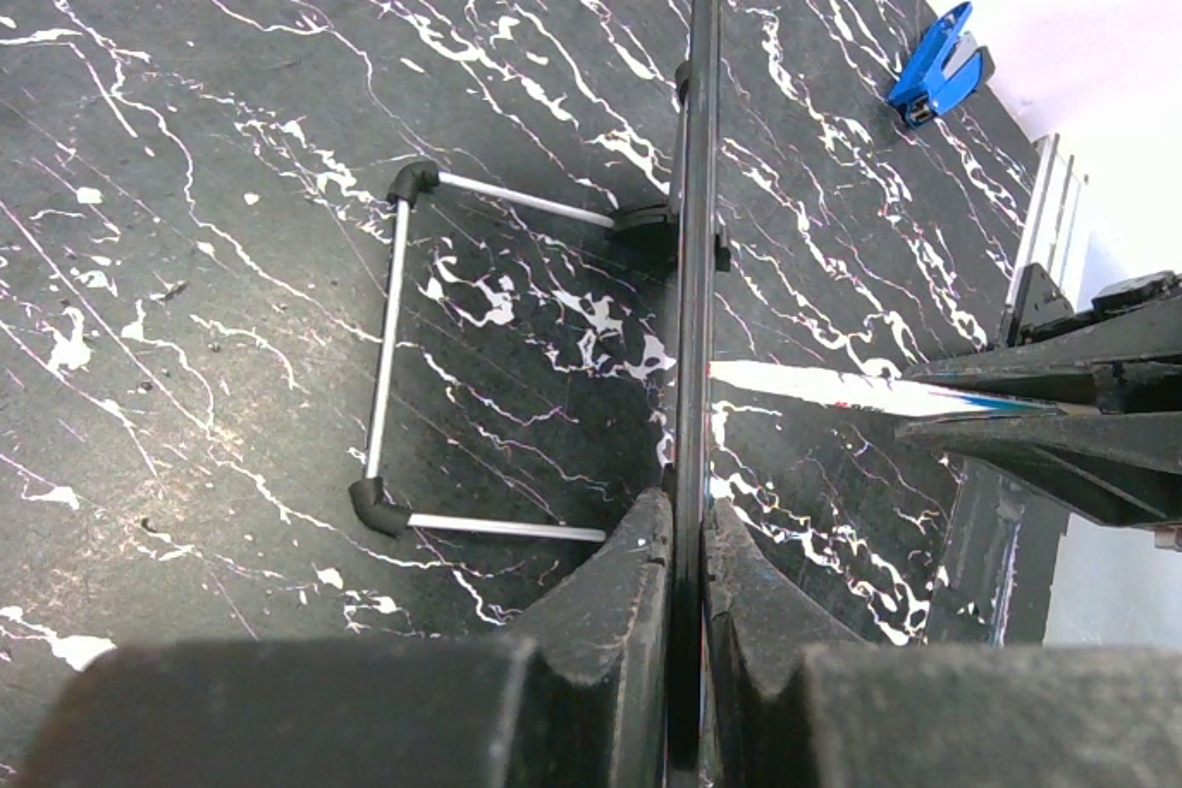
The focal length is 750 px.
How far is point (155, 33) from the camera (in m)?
0.27
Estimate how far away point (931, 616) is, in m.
0.46
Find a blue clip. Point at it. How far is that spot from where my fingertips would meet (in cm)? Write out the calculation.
Where the fingertips would meet: at (685, 509), depth: about 14.9 cm
Blue clip: at (950, 64), depth: about 60.3 cm
Forward = object depth - fingertip depth = 60.3 - 14.9 = 45.4 cm
Right of the fingertips: about 21.0 cm
Down from the fingertips: about -30.9 cm
Straight-line distance = sqrt(forward^2 + right^2 + down^2) = sqrt(45.4^2 + 21.0^2 + (-30.9)^2) = 58.8 cm
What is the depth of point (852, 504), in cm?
44.2
